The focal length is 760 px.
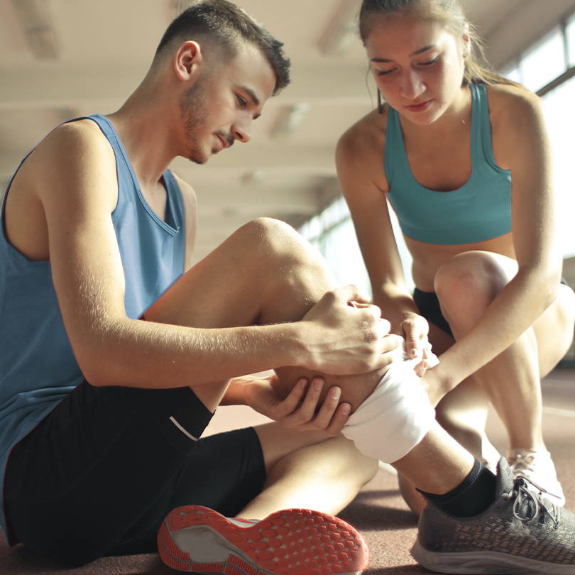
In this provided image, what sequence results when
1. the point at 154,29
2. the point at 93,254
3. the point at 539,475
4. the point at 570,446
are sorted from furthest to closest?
the point at 154,29 → the point at 570,446 → the point at 539,475 → the point at 93,254

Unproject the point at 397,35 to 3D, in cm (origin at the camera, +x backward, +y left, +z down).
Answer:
(-180, -26, -59)

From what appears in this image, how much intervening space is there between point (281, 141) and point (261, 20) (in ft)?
17.2

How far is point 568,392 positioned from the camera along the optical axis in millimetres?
5911

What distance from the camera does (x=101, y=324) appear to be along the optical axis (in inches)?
47.0

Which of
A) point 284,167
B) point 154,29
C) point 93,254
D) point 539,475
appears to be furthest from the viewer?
point 284,167

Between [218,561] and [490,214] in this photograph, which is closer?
[218,561]

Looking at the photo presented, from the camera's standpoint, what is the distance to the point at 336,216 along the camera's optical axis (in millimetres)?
19493

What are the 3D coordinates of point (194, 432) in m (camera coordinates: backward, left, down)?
(-1.25, 0.15, 0.24)

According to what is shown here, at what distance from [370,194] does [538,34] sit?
344 inches

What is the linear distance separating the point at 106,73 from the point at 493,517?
1082cm

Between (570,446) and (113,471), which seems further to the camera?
(570,446)

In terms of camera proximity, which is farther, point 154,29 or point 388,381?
point 154,29

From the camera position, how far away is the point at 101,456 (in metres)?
1.23

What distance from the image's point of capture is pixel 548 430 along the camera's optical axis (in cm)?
355

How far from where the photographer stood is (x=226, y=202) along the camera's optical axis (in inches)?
763

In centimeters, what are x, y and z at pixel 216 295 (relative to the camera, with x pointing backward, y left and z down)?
(-127, 12, 1)

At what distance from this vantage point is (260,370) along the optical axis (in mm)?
1220

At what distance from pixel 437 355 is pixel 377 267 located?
0.29m

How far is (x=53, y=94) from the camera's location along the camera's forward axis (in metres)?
11.0

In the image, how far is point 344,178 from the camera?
2167 millimetres

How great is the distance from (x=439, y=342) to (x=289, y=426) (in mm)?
854

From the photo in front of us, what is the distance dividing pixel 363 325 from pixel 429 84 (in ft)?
2.72
